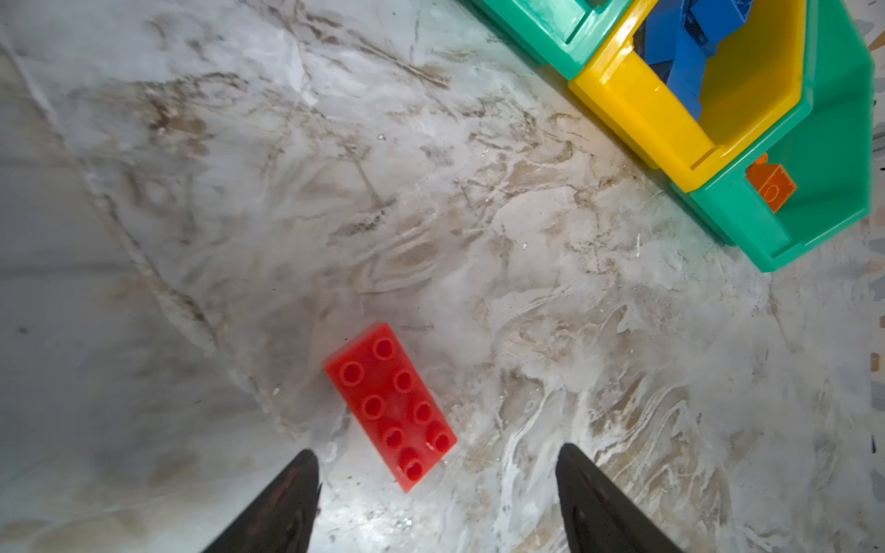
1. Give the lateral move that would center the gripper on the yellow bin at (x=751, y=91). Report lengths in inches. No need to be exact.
8 to the right
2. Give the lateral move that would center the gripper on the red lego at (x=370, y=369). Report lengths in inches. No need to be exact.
1 to the left
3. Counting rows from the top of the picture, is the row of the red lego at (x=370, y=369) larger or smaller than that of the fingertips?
smaller
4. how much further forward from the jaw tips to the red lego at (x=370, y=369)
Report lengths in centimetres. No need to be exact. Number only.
4
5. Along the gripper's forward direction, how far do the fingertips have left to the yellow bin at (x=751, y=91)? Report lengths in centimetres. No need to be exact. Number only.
18
